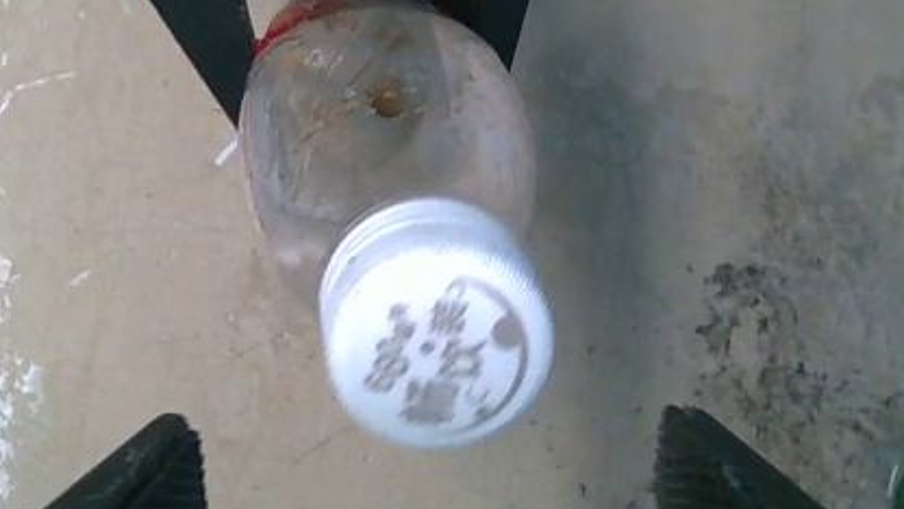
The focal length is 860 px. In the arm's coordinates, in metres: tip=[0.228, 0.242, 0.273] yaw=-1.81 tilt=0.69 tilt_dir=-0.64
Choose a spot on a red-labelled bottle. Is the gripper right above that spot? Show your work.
Red-labelled bottle: at (385, 138)
Going straight down, the gripper lands at: (397, 434)
Error right in the image ≈ 0.007 m
Error up in the image ≈ 0.044 m
Image right, in the arm's axes = (cos(yaw), sin(yaw)) = (cos(-1.81), sin(-1.81)) = (-0.237, -0.972)
Image up, in the arm's axes = (-sin(yaw), cos(yaw)) = (0.972, -0.237)
Move = error right · image right + error up · image up = 0.007 · (-0.237, -0.972) + 0.044 · (0.972, -0.237) = (0.041, -0.017) m
New position = tip + move = (0.228, 0.242) + (0.041, -0.017) = (0.269, 0.225) m
Distance to move = √(0.041² + (-0.017)²) = 0.044 m
Lined up (within 0.02 m)? 0.044 ≥ 0.02, so no
